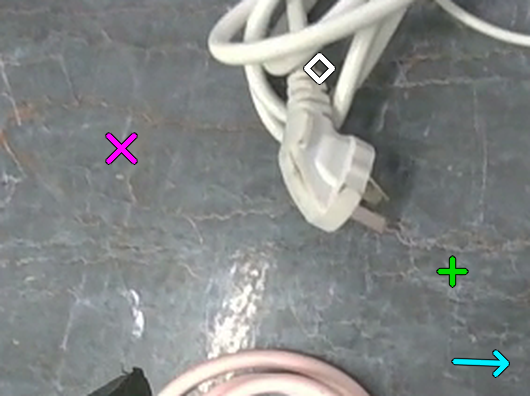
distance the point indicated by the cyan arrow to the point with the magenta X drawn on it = 17.7 centimeters
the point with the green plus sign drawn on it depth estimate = 26.7 centimeters
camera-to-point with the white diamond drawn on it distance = 29.4 centimeters
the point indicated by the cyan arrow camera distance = 25.6 centimeters
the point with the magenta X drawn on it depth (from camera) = 31.5 centimeters
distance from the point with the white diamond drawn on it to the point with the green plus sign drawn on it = 9.5 centimeters
